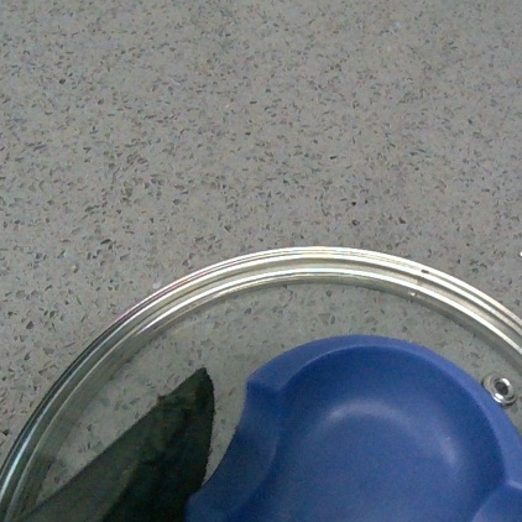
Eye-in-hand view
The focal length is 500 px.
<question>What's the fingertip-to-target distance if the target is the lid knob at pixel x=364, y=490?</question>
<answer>2.1 cm</answer>
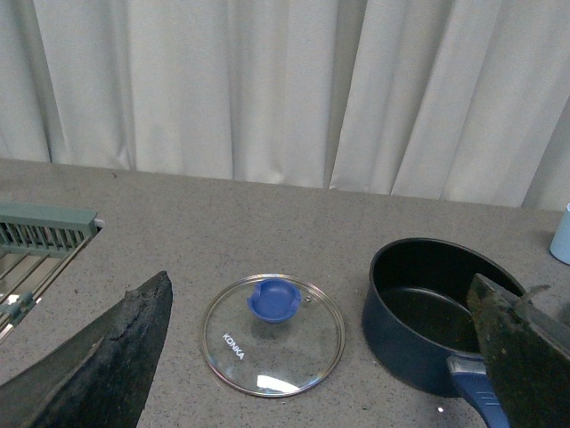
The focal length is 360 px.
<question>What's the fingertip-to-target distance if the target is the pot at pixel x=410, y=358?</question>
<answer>29.9 cm</answer>
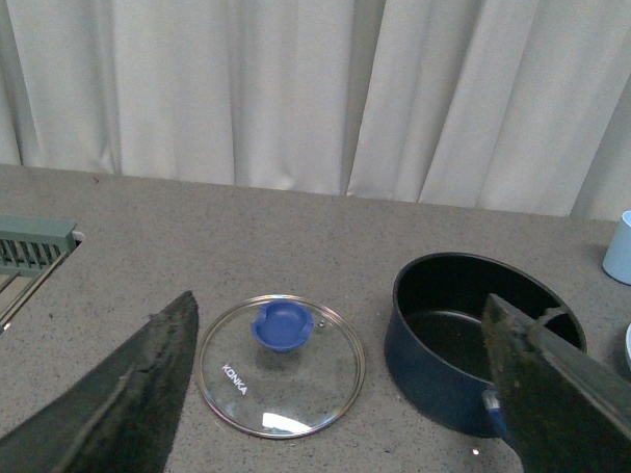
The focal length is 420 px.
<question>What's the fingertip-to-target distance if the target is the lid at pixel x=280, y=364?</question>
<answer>34.0 cm</answer>
